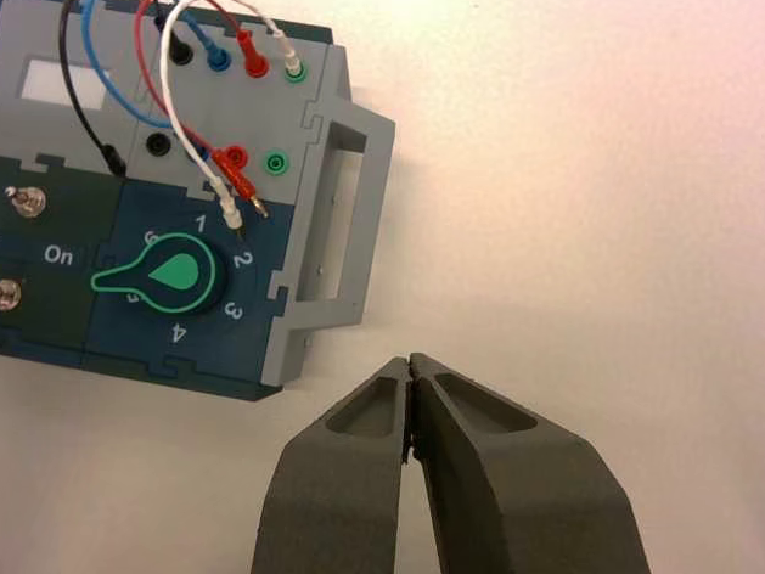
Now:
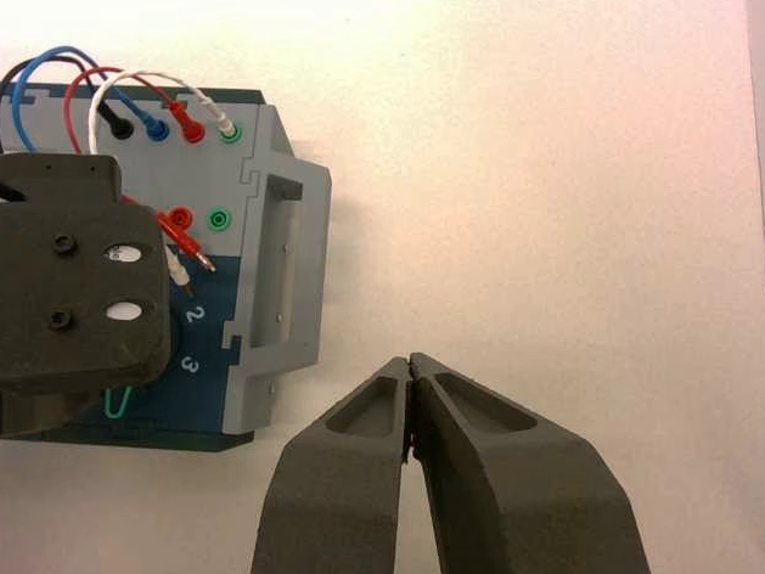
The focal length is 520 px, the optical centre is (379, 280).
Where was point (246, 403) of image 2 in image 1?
[285, 356]
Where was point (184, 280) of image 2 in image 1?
[236, 223]
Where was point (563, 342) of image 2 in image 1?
[605, 328]
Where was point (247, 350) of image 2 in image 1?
[292, 303]
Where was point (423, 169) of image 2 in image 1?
[483, 132]
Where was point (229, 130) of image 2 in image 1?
[295, 69]
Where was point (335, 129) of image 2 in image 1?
[395, 78]
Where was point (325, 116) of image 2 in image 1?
[386, 63]
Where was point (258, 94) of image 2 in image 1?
[327, 32]
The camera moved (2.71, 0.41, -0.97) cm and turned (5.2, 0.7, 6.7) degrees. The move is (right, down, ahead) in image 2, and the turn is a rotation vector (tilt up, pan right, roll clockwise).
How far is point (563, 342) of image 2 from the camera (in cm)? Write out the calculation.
In image 1: (605, 328)
Lens distortion: small
Without the rotation = (605, 328) rotated by (-5.2, -0.7, -6.7) degrees = (607, 349)
Shift in x = 607 - 563 = 44 px
Pixels from centre = 607 - 379 = 228 px
Depth = (focal length * move right - pixels from centre * move ahead) / shift = (520 * 2.71 - 228 * (-0.97)) / 44 = (1409.2 - (-221.16)) / 44 = 1630.36 / 44 = 37.1 cm
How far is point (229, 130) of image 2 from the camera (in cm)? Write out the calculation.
In image 1: (295, 69)
Lens distortion: small
Without the rotation = (295, 69) rotated by (-5.2, -0.7, -6.7) degrees = (270, 133)
Shift in x = 270 - 229 = 41 px
Pixels from centre = 270 - 379 = -109 px
Depth = (focal length * move right - pixels from centre * move ahead) / shift = (520 * 2.71 - (-109) * (-0.97)) / 41 = (1409.2 - 105.73) / 41 = 1303.47 / 41 = 31.8 cm
